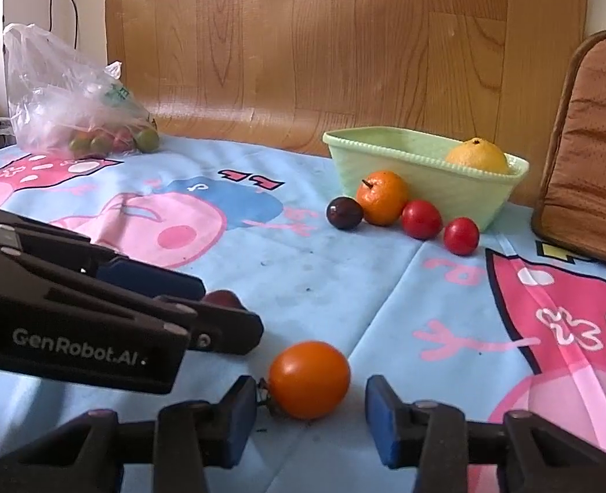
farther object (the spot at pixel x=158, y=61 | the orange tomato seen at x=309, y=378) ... spot at pixel x=158, y=61
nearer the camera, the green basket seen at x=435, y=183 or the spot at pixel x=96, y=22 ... green basket seen at x=435, y=183
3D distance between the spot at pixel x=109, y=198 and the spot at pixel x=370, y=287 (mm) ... 247
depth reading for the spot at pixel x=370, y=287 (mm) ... 240
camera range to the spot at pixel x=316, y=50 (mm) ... 518
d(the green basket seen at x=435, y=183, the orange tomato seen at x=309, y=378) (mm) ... 222
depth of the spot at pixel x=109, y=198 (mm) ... 356
